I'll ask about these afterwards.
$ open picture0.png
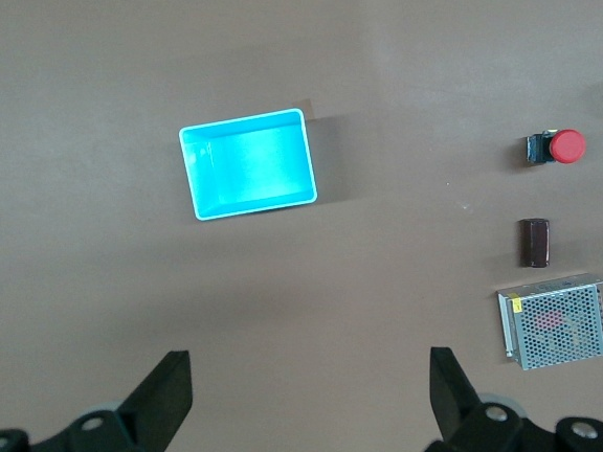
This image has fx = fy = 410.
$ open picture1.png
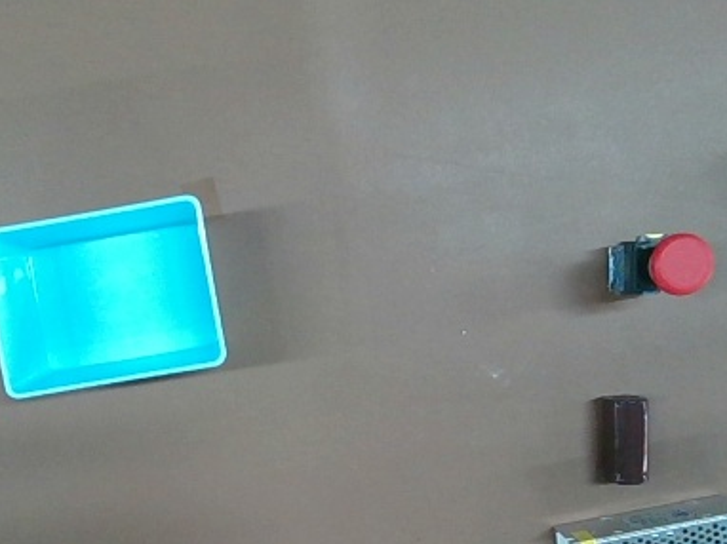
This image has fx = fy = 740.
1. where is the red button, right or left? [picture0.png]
Right.
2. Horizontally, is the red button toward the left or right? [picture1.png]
Right.
